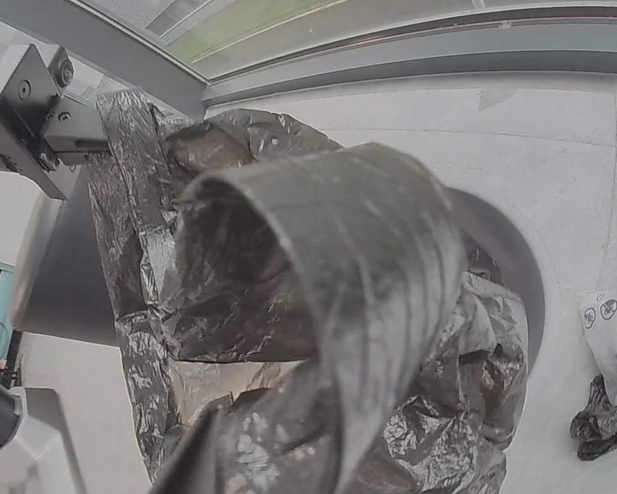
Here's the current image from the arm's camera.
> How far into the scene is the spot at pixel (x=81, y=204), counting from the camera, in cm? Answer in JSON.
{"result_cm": 36.7}
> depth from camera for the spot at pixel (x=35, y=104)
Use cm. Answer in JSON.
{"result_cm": 13.4}
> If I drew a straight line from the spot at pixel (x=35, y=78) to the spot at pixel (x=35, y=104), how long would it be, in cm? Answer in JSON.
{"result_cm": 1.6}
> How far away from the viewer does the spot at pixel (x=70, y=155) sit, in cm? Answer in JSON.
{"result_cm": 16.0}
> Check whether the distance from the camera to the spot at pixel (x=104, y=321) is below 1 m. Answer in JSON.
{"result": true}
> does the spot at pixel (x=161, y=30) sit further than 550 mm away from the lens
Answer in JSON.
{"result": true}
